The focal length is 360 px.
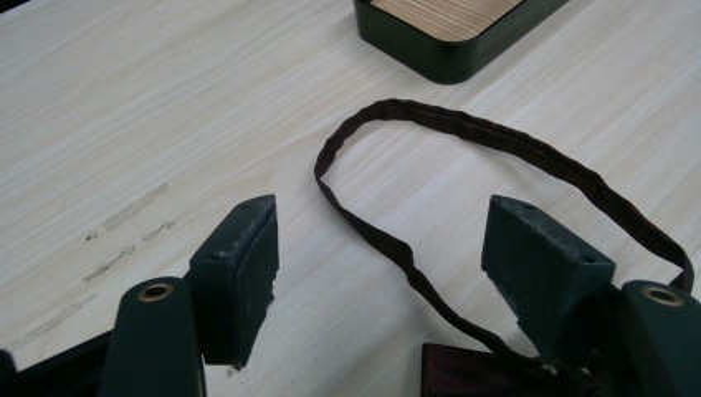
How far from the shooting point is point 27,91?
0.269 meters

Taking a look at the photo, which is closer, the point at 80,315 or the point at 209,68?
the point at 80,315

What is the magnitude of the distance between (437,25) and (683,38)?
0.484 feet

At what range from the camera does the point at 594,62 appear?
21.6 centimetres

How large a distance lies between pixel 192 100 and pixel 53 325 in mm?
150

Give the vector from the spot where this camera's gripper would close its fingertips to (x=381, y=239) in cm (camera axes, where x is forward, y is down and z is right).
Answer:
(5.6, 1.3, 0.4)

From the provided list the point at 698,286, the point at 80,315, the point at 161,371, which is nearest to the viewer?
the point at 161,371

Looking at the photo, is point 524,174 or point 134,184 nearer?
point 524,174

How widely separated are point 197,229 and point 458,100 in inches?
6.50

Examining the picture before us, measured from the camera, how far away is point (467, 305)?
153mm

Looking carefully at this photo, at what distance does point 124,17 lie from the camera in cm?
30.8

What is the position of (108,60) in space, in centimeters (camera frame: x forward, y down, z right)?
(27.7, -10.7, -18.8)

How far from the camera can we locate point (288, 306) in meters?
0.161

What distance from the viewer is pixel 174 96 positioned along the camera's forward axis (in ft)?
0.805

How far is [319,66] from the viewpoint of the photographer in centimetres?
24.3

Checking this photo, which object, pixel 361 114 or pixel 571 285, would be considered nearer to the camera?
pixel 571 285

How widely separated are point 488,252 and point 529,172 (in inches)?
3.73

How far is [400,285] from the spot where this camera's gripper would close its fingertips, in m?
0.059

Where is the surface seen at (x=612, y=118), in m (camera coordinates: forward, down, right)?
(0.193, -0.043, 0.144)

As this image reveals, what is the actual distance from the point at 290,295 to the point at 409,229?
0.211 feet

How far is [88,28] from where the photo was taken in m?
0.305

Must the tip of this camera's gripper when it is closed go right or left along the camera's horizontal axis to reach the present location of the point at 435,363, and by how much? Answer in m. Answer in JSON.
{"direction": "right", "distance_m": 0.022}

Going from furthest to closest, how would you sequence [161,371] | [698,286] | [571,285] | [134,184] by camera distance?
[134,184], [698,286], [571,285], [161,371]

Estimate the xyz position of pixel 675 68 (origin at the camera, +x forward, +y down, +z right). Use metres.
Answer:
(0.206, -0.075, 0.189)

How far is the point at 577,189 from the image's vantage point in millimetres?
174

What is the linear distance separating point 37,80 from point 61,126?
0.069 m

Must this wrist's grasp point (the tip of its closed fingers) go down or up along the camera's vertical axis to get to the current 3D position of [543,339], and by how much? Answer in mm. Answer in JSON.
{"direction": "down", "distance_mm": 24}
